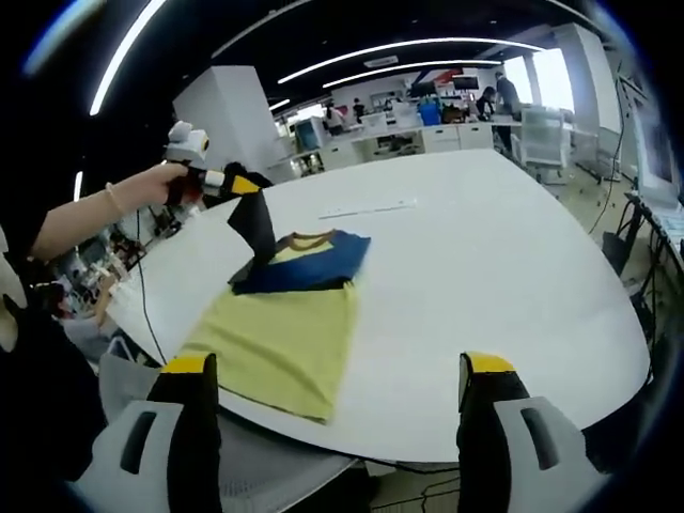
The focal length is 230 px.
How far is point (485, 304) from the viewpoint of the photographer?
0.27m

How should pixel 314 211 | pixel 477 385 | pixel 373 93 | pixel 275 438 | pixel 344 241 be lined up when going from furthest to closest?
1. pixel 373 93
2. pixel 314 211
3. pixel 344 241
4. pixel 275 438
5. pixel 477 385

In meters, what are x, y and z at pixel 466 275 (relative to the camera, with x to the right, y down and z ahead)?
(0.212, 0.029, 0.330)

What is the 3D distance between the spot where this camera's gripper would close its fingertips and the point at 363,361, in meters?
0.17

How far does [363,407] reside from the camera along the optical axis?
221 millimetres

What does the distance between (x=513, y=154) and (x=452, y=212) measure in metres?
2.02

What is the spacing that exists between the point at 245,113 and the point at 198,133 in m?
3.09

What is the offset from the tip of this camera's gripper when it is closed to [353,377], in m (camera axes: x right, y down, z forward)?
(0.008, 0.097, 0.132)

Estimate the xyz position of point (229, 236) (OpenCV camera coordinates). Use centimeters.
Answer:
(-44.2, -8.5, 84.6)

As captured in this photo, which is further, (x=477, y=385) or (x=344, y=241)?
(x=344, y=241)

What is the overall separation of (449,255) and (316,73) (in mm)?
6532

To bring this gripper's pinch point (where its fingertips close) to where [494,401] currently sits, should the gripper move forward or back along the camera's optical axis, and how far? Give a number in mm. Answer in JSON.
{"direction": "back", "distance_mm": 72}

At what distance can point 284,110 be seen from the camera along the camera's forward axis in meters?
5.24

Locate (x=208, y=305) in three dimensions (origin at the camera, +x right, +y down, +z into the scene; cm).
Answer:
(-32.4, 11.9, 49.5)

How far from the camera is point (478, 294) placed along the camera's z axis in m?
0.29

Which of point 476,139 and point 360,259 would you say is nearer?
point 360,259

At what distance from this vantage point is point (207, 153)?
8.870ft

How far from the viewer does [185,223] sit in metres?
1.57

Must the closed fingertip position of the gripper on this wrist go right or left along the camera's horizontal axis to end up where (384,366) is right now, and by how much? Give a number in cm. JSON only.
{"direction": "right", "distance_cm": 4.7}

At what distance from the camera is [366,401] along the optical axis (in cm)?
22.7

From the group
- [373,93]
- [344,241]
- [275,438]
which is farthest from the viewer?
[373,93]

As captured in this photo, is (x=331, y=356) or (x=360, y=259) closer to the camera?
(x=331, y=356)

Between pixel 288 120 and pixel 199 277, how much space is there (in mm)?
5702

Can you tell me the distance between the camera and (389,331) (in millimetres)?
301

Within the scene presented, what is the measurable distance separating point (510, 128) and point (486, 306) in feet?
8.54

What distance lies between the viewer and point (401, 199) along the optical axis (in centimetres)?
63.3

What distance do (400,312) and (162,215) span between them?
661.9 centimetres
